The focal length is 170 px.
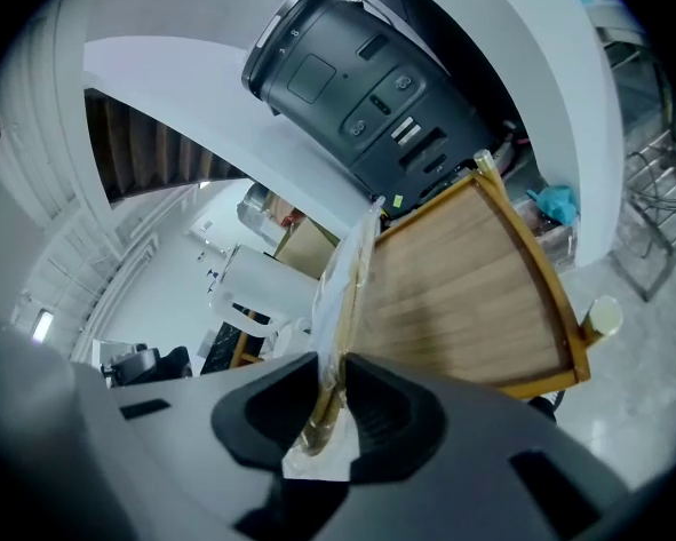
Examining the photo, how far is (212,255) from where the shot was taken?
2827 millimetres

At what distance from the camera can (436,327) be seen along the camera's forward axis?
182 millimetres

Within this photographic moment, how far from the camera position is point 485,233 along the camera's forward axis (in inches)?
6.90

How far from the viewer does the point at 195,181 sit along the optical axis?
1.796 meters

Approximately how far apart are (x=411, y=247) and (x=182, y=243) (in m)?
3.799

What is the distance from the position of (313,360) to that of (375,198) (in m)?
0.827

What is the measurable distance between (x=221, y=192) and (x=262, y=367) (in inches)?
176.30

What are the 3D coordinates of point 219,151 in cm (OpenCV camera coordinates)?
(-48.4, -48.8, 54.0)

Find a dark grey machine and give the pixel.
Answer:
(367, 88)

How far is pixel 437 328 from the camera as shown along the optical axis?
0.592ft

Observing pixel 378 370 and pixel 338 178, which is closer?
pixel 378 370

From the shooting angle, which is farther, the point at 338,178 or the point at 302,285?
the point at 338,178

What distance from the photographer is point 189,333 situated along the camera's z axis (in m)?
2.161

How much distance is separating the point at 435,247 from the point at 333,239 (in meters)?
0.610

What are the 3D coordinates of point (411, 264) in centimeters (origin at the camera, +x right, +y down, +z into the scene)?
(11.6, -0.9, 26.3)

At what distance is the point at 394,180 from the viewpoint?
657mm

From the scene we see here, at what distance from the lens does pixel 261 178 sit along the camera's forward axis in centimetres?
63.0
